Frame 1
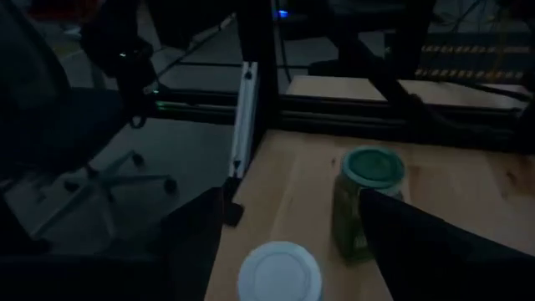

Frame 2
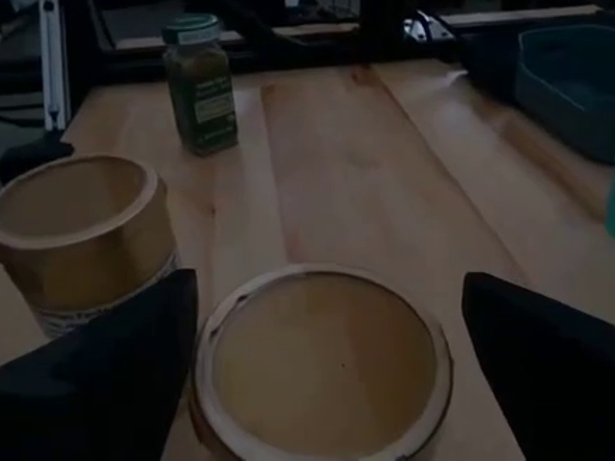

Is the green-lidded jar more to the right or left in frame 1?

right

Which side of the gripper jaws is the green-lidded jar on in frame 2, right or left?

left

